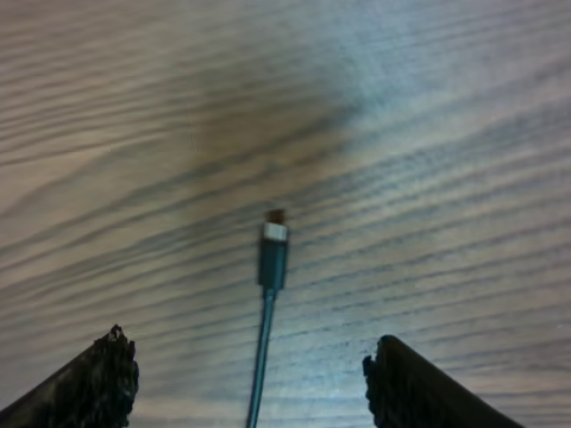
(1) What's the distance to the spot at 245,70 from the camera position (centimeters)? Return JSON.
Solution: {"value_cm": 14.6}
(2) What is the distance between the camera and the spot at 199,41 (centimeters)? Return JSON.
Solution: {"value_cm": 14.4}
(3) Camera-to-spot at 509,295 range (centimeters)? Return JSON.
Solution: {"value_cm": 15.9}
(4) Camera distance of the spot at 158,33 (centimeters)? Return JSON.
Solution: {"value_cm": 14.5}
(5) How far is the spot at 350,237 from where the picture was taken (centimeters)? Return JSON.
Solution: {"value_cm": 15.8}
